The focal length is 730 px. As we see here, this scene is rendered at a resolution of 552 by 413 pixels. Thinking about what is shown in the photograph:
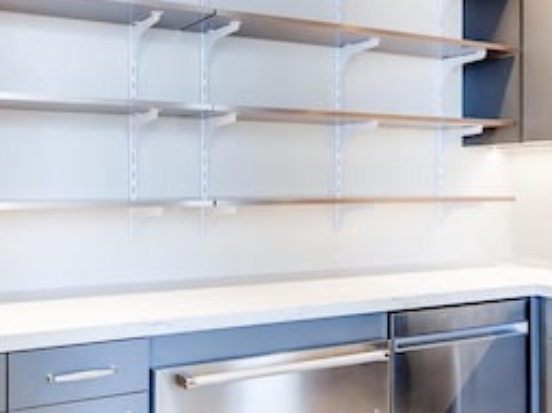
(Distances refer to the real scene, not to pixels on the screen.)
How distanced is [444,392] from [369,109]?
1151mm

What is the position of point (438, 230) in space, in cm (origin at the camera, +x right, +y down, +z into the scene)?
(69, 10, 309)

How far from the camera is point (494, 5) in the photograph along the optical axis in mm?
3000

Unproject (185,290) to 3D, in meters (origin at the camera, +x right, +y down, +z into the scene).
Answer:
(-0.29, 0.27, 2.32)

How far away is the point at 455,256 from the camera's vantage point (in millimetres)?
3142

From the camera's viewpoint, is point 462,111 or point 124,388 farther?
point 462,111

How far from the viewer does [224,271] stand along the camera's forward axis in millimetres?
2607

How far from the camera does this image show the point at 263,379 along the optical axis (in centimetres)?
198

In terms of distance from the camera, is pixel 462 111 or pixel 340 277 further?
pixel 462 111

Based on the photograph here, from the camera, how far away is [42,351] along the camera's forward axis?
1699mm

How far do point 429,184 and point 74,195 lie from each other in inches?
58.9

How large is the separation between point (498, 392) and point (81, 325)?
4.66 ft

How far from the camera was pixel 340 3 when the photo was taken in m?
2.82

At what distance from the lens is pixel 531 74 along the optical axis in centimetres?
283

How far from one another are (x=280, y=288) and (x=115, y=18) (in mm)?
1021

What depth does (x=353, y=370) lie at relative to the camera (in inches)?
84.0

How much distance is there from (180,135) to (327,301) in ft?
2.64

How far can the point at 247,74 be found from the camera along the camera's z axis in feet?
8.62

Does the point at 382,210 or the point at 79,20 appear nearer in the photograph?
the point at 79,20

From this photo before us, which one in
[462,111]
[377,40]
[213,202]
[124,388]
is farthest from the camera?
[462,111]

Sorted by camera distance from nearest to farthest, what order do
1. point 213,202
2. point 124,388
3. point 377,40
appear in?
point 124,388, point 213,202, point 377,40

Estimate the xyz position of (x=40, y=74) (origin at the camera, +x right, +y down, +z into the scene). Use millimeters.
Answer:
(-741, -416, 2259)

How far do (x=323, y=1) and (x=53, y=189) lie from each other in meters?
1.26
